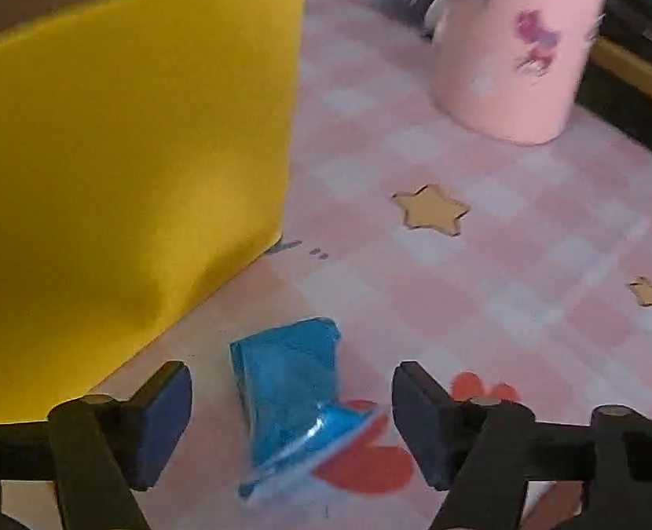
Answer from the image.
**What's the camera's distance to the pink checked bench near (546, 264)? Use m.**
0.250

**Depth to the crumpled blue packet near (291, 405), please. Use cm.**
16.4

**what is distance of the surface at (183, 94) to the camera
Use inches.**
5.9

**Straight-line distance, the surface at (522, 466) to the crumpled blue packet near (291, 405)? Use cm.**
9.7

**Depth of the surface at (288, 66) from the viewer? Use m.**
0.182

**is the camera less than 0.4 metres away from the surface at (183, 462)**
yes

